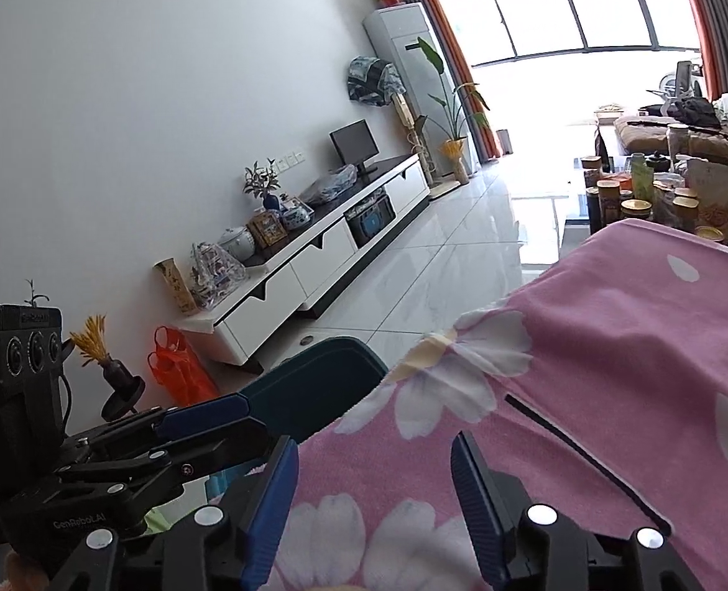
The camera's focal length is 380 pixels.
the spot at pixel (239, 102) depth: 6.4 feet
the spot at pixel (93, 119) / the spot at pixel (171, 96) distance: 1.5 feet
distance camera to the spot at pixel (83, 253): 4.4 feet
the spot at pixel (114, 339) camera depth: 4.6 feet
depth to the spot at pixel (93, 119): 4.4 feet
